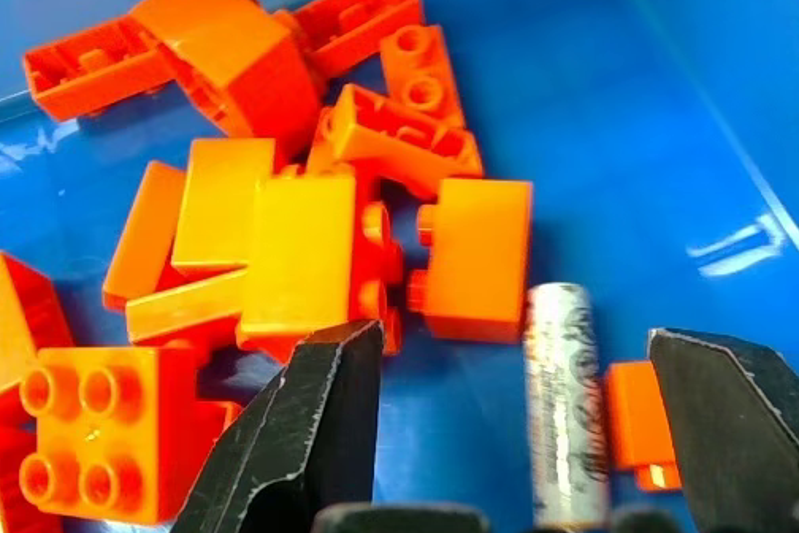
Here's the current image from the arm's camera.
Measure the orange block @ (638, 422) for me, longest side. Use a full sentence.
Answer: Measured along its longest side, the orange block @ (638, 422) is about 0.024 metres.
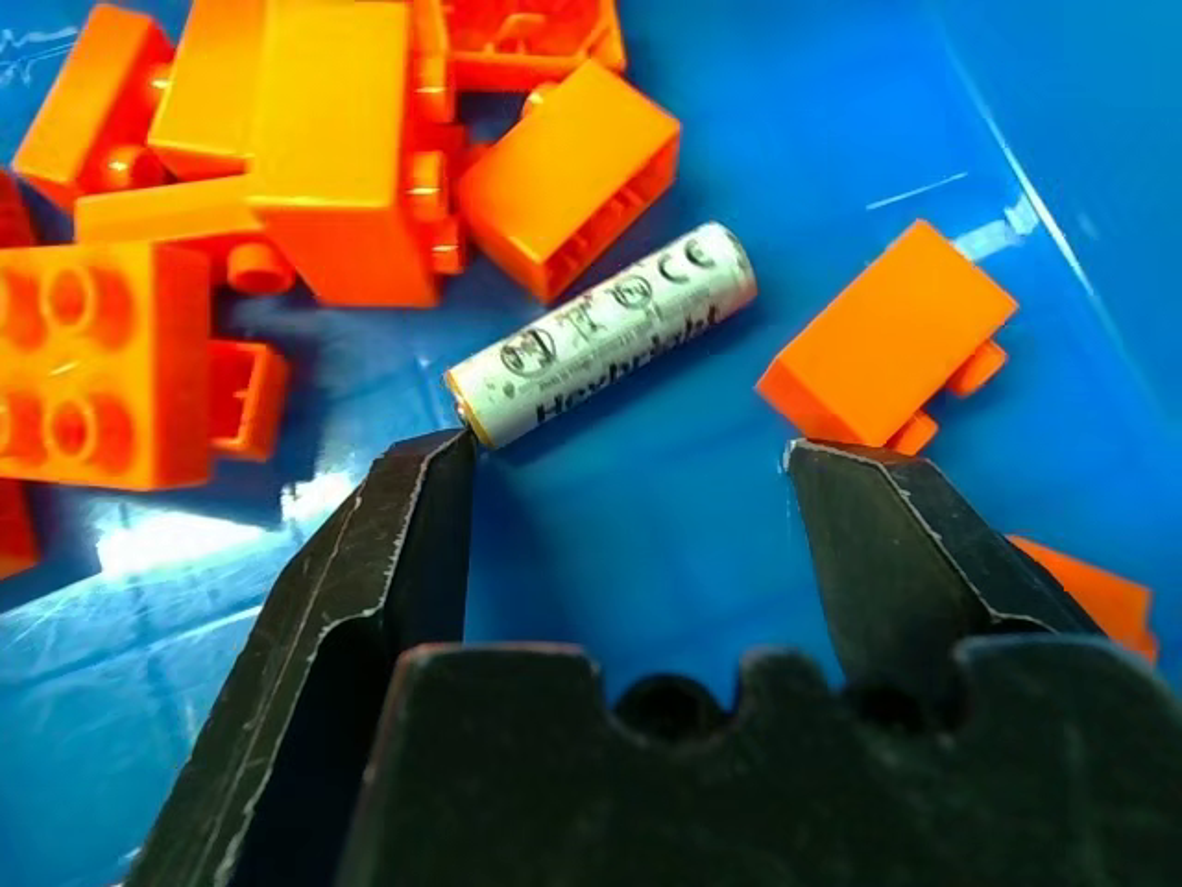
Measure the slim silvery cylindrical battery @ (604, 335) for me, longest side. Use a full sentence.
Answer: Measured along its longest side, the slim silvery cylindrical battery @ (604, 335) is about 0.046 metres.
